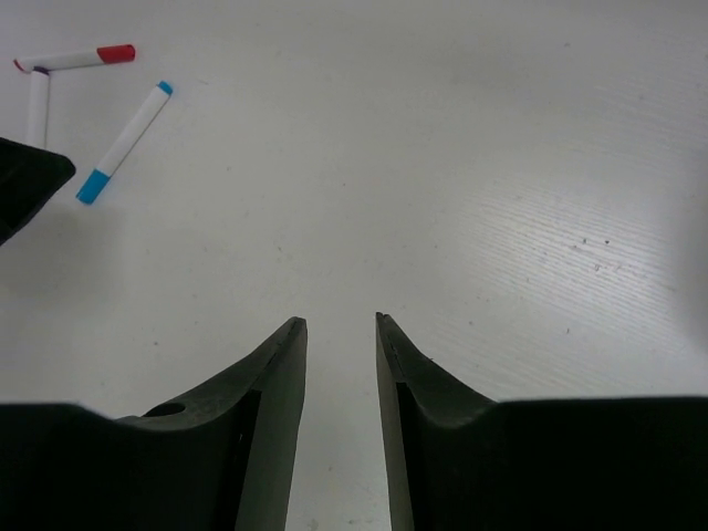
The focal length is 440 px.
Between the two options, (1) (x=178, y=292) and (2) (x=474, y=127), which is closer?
(2) (x=474, y=127)

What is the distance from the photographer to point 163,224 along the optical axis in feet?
1.149

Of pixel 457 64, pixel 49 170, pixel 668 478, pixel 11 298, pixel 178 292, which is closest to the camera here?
pixel 668 478

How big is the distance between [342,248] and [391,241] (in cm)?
3.5

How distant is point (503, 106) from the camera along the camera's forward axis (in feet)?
0.996

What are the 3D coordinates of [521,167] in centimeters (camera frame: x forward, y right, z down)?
(29.5, 11.2, -6.9)

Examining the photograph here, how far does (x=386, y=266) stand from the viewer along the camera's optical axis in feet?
1.006

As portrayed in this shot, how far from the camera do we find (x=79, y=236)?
0.367m

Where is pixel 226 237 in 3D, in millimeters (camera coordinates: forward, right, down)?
(337, -100, -24)

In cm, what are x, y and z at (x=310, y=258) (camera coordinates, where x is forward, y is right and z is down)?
(31.9, -3.3, -0.8)

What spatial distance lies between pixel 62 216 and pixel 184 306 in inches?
5.78

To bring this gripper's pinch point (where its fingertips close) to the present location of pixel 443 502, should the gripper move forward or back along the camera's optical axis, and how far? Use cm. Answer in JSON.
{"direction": "back", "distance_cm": 9.6}

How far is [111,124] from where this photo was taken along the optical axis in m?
0.375

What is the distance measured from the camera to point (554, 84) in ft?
0.979

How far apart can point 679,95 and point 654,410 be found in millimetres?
333

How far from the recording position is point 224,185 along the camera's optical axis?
34.3cm

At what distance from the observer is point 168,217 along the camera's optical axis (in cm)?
35.0

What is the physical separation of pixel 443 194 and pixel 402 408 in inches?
9.74

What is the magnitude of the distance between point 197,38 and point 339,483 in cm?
37.0

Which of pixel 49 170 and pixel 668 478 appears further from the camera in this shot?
pixel 49 170

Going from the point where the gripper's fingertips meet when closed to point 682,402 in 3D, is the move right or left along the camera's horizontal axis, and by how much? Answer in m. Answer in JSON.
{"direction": "right", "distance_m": 0.031}

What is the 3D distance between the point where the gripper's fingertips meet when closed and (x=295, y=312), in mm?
172

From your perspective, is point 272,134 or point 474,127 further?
point 272,134

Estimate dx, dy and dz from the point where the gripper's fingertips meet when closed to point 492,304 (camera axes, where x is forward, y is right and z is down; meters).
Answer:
(0.138, 0.095, 0.005)

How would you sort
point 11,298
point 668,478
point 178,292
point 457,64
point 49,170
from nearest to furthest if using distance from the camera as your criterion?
point 668,478
point 49,170
point 457,64
point 178,292
point 11,298

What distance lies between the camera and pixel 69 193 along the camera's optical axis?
375 millimetres

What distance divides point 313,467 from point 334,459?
0.053 ft
